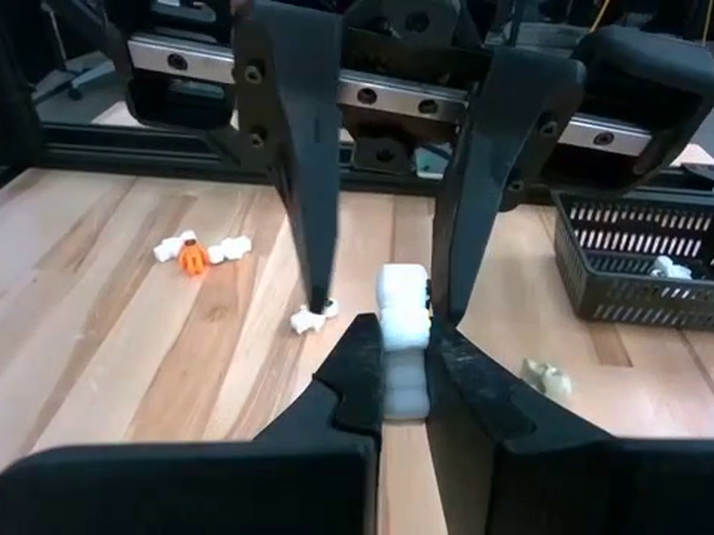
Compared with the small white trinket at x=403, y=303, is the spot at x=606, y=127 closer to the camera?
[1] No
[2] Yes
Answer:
[1] No
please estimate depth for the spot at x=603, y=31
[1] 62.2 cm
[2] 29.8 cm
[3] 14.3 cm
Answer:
[3] 14.3 cm
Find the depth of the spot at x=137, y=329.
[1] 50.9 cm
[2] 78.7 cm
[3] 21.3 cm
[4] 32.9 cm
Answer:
[4] 32.9 cm
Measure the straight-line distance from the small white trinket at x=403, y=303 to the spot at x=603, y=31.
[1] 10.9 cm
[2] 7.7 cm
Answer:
[1] 10.9 cm
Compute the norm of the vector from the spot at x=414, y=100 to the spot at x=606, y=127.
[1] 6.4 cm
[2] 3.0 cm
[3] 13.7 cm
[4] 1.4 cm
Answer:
[1] 6.4 cm
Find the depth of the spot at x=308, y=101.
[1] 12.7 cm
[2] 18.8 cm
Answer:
[1] 12.7 cm
